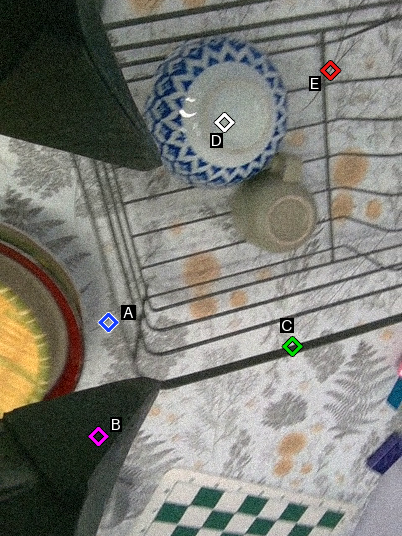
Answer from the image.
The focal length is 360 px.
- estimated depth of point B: 0.094 meters
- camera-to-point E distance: 0.330 meters
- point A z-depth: 0.364 meters
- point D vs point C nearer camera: Point D
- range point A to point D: 0.224 meters
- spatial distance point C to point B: 0.339 meters
